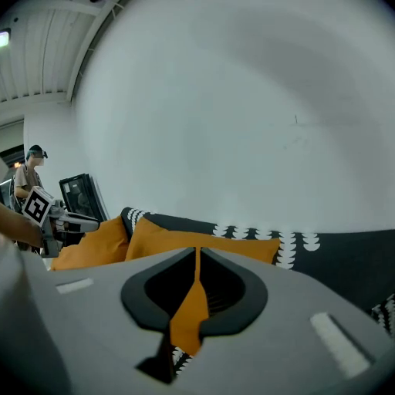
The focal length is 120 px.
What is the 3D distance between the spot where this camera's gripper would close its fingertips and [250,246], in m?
0.225

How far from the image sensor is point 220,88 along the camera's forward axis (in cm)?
24.8

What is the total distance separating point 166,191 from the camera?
1.633 feet

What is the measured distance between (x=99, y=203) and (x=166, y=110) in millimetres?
1608

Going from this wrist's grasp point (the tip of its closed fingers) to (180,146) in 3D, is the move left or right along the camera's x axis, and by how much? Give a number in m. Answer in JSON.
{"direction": "left", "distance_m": 0.057}

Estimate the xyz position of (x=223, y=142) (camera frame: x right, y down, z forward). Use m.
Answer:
(0.072, -0.155, 0.303)

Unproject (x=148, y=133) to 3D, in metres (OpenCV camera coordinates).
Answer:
(-0.212, -0.277, 0.444)

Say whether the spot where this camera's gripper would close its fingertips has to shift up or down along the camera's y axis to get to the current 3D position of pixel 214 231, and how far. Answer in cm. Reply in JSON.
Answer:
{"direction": "down", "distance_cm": 6.2}

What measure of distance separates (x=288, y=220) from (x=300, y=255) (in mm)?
99

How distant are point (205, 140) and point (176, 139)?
0.114 metres

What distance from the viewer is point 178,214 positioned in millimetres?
503

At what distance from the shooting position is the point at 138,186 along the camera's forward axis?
619 millimetres

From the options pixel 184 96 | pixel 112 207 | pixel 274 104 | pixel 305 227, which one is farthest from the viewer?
pixel 112 207

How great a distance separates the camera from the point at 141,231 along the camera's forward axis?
0.440m

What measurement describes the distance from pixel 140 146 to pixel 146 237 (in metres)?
0.411

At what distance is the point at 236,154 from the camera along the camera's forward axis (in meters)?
0.296

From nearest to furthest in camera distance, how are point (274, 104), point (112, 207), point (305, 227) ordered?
1. point (274, 104)
2. point (305, 227)
3. point (112, 207)

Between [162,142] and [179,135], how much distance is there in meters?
0.089

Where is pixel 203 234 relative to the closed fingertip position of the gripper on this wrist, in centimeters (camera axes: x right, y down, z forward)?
(2.2, 6.6, 24.5)

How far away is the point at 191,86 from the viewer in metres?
0.283

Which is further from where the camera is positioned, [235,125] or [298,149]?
[235,125]

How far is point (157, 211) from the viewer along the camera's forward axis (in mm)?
587

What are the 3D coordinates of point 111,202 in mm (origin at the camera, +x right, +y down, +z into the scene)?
(-865, 53, 1026)

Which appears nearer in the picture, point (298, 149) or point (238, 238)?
point (298, 149)

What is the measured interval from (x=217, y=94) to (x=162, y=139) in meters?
0.256

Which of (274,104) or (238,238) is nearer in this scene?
(274,104)

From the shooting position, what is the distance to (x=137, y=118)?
454 millimetres
